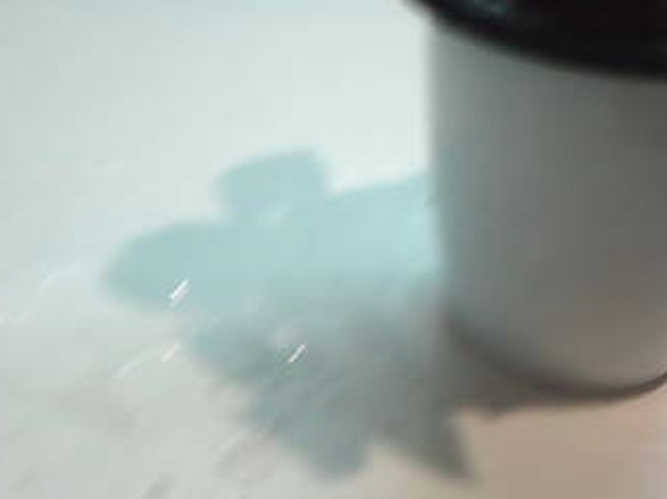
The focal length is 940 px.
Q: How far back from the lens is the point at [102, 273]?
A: 346 millimeters
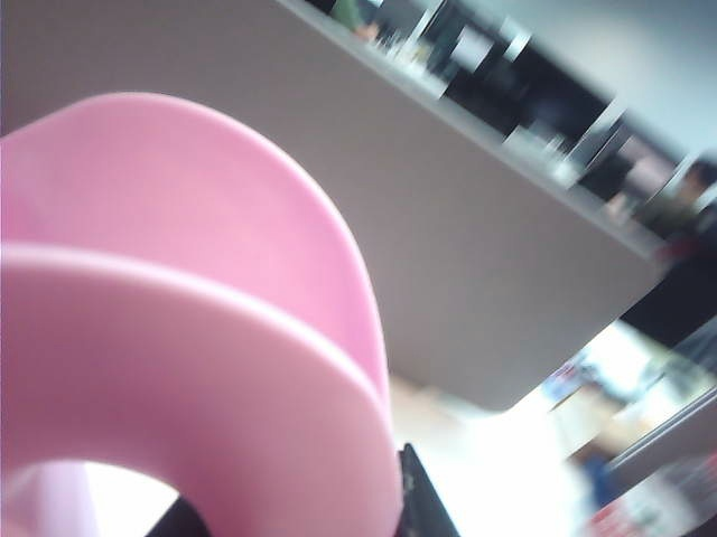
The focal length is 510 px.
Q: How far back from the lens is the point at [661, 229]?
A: 2882 millimeters
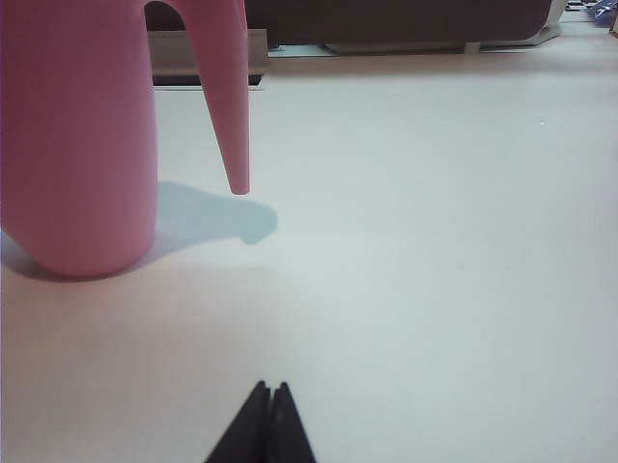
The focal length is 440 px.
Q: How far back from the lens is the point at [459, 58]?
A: 709 millimeters
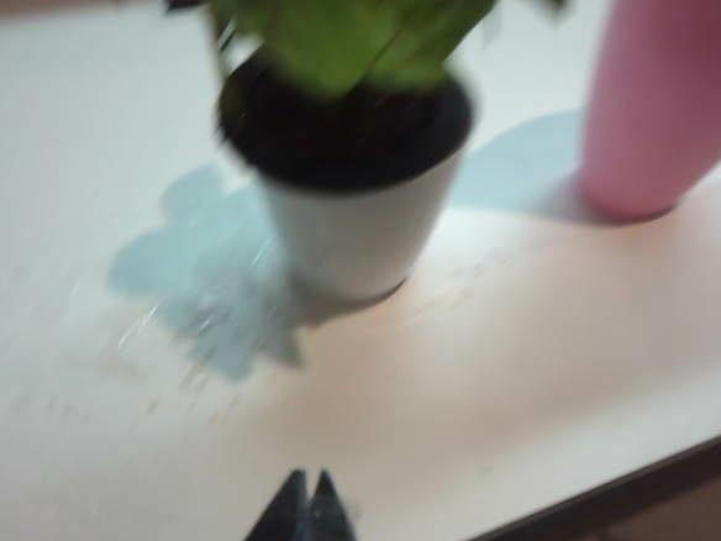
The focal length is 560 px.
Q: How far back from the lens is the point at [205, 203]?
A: 433 millimeters
